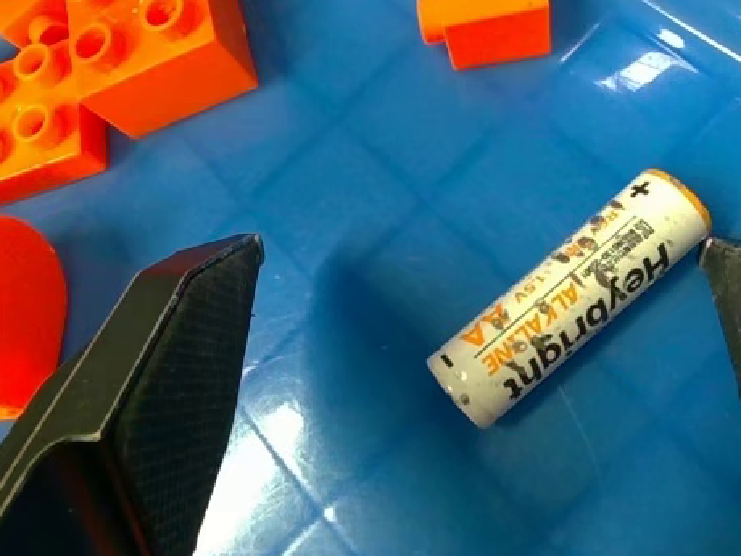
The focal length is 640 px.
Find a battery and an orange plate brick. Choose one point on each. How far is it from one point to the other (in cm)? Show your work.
Battery: at (656, 219), depth ≈ 9.9 cm
Orange plate brick: at (488, 7), depth ≈ 11.3 cm
Gap across the image ≈ 4.4 cm
Depth gap = 11.3 - 9.9 = 1.4 cm
Distance = sqrt(gap across the image^2 + depth gap^2) = sqrt(4.4^2 + 1.4^2) = 4.6 cm
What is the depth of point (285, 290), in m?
0.117
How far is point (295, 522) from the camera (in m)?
0.104
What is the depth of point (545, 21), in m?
0.113
